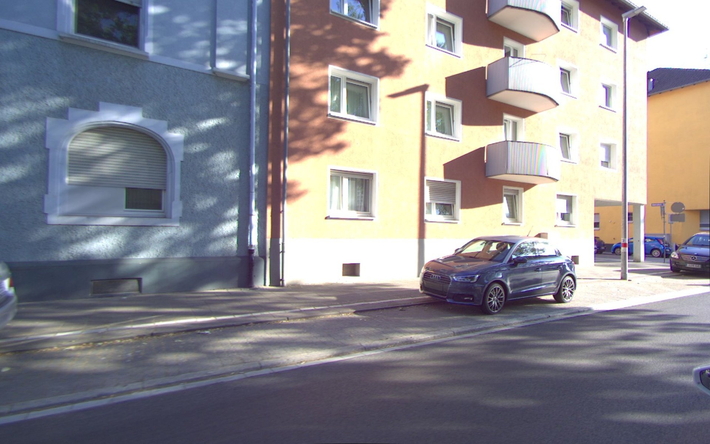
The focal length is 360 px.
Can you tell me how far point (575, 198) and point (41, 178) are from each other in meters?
18.1

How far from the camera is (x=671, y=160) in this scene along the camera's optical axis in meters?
28.4

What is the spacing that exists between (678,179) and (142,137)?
35627mm

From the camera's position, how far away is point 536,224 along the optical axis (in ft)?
47.9

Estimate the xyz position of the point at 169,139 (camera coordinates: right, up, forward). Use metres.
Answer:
(-4.13, 1.79, 7.97)

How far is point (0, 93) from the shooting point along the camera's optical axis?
6.61m

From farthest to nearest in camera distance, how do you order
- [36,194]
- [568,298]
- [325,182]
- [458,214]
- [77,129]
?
[458,214] → [325,182] → [568,298] → [77,129] → [36,194]

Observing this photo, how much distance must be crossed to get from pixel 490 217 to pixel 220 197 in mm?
9329

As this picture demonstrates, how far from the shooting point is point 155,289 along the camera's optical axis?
7831 mm

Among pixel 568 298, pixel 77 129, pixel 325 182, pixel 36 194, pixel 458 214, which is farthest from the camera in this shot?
pixel 458 214

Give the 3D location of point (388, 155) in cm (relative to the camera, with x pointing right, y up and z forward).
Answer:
(92, 199, 1086)

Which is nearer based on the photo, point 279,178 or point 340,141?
point 279,178

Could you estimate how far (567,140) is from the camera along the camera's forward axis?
16.2 metres

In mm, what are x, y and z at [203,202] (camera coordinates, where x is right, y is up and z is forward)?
(-3531, 485, 8352)

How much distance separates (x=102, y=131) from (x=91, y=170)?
2.69ft

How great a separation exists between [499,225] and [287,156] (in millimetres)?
8283

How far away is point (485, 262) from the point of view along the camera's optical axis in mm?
7057

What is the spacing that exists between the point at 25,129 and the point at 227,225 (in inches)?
157

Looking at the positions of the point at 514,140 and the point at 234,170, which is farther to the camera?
the point at 514,140

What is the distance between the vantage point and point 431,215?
1206 cm

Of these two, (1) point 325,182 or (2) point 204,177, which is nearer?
(2) point 204,177

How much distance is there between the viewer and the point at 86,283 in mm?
7210

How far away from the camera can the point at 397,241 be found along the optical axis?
435 inches
